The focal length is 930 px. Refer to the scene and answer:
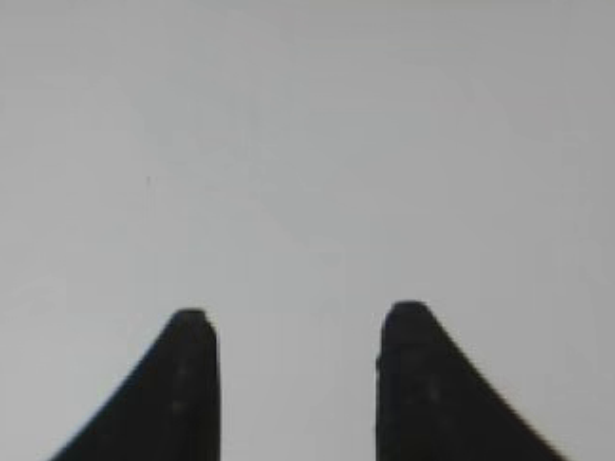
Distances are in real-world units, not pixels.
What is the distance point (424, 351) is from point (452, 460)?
2.1 cm

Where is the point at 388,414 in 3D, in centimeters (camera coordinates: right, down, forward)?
(1.0, 2.2, 11.2)

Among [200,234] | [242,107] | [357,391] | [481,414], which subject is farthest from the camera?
[242,107]

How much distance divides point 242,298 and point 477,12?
0.211 m

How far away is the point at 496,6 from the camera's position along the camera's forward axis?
491mm

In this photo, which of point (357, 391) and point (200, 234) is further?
point (200, 234)

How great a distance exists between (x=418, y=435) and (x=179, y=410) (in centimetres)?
2.4

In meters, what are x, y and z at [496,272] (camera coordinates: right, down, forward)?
(0.080, 0.018, 0.395)

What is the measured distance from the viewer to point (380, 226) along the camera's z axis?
409mm

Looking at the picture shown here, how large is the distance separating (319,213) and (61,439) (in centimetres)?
14.2

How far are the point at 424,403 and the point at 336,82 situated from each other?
0.377 meters

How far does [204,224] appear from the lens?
0.410 metres

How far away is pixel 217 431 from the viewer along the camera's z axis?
115 millimetres

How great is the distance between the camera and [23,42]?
0.476 metres

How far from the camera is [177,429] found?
0.089 meters

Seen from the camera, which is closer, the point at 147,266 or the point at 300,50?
the point at 147,266

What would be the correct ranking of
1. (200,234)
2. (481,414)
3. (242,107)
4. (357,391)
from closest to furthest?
(481,414) → (357,391) → (200,234) → (242,107)

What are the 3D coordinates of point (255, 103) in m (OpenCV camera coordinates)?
(-0.025, -0.062, 0.451)

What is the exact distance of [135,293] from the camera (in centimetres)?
39.1

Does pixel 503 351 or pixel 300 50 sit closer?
pixel 503 351

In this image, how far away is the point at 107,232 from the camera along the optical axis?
40.8cm

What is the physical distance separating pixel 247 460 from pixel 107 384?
64 mm

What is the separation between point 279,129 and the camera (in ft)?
1.449
